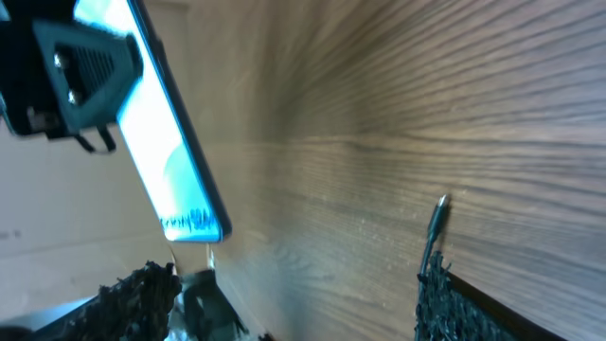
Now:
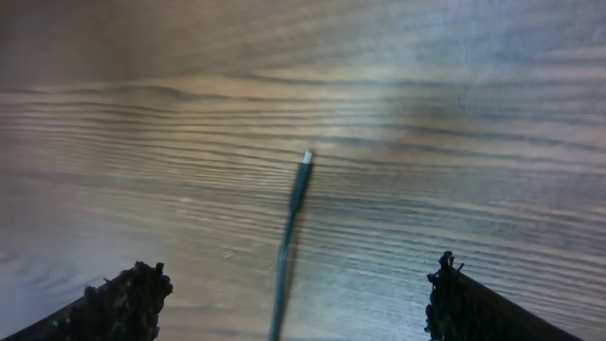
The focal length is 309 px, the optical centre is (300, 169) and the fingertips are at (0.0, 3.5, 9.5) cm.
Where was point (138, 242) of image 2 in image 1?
[336, 246]
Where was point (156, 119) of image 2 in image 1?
[346, 164]
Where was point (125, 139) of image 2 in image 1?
[329, 175]
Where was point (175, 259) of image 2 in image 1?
[356, 263]
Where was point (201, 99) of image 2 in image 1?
[372, 151]
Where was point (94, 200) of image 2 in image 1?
[312, 213]
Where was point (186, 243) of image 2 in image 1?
[363, 253]
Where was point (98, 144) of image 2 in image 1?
[314, 177]
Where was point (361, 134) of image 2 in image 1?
[489, 185]
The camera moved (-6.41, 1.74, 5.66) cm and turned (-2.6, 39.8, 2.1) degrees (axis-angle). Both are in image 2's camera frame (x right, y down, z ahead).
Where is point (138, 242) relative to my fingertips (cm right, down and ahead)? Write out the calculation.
In image 1: (336, 246)
Lens distortion: small
With the camera's turn undone = (336, 246) rotated by (2.6, -39.8, -2.1) degrees = (103, 246)
Parallax in x = 103 - 138 = -35 px
Pixels from centre = 103 - 300 = -197 px
Depth = (focal length * move right - pixels from centre * move ahead) / parallax = (309 * (-6.41) - (-197) * 5.66) / (-35) = (-1980.69 - (-1115.02)) / (-35) = -865.67 / (-35) = 24.7 cm
Right of the camera = (x - centre x) * depth / focal length = (138 - 300) * 24.7 / 309 = -12.9 cm
Down from the camera = (y - centre y) * depth / focal length = (242 - 169) * 24.7 / 309 = 5.8 cm
Offset = (right, down, depth) - fingertips = (-12.9, 5.8, 24.7) - (0.0, 3.5, 9.5) = (-12.9, 2.3, 15.2) cm
Is that point where the fingertips would close? no
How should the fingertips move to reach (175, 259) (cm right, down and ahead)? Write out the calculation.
In image 1: (356, 263)
Lens distortion: small
With the camera's turn undone = (356, 263) rotated by (2.6, -39.8, -2.1) degrees = (130, 260)
Parallax in x = 130 - 175 = -45 px
Pixels from centre = 130 - 300 = -170 px
Depth = (focal length * move right - pixels from centre * move ahead) / parallax = (309 * (-6.41) - (-170) * 5.66) / (-45) = (-1980.69 - (-962.2)) / (-45) = -1018.49 / (-45) = 22.6 cm
Right of the camera = (x - centre x) * depth / focal length = (175 - 300) * 22.6 / 309 = -9.1 cm
Down from the camera = (y - centre y) * depth / focal length = (259 - 169) * 22.6 / 309 = 6.6 cm
Offset = (right, down, depth) - fingertips = (-9.1, 6.6, 22.6) - (0.0, 3.5, 9.5) = (-9.1, 3.1, 13.1) cm
Is that point where the fingertips would close? no
